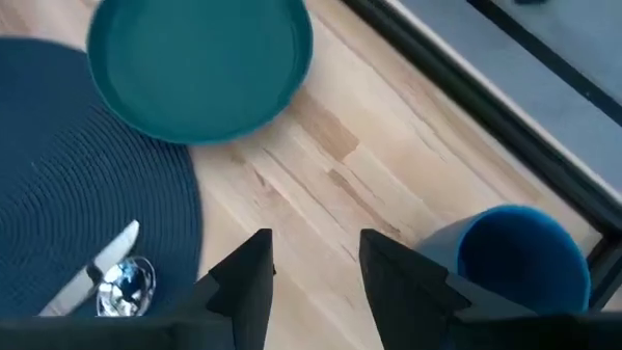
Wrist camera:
### In the camera's view, which way, right or left, should the blue cup be pushed to move it away from the gripper?
right

### In the camera image, which side of the blue cup, right or left, is the one farther from the gripper?
right

